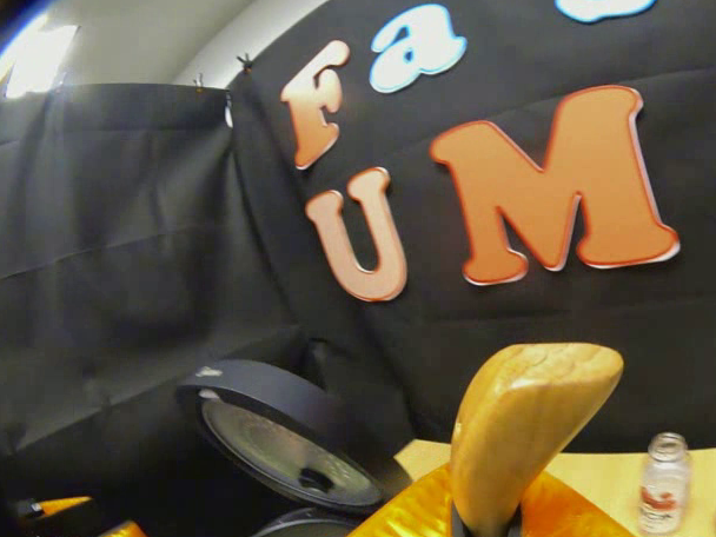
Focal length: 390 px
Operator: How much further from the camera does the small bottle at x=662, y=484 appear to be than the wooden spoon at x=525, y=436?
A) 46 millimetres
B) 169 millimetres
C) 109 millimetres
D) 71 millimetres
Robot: B)
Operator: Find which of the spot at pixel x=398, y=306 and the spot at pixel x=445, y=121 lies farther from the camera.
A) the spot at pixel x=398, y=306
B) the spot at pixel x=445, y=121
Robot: A)
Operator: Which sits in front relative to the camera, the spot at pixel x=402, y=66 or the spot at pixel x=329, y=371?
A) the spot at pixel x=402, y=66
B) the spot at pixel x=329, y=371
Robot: A)
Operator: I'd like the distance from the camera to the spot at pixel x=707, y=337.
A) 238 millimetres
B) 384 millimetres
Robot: B)
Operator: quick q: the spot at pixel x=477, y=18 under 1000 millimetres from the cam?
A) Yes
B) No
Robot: A)
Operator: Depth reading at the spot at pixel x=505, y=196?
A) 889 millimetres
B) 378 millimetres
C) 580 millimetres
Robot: C)
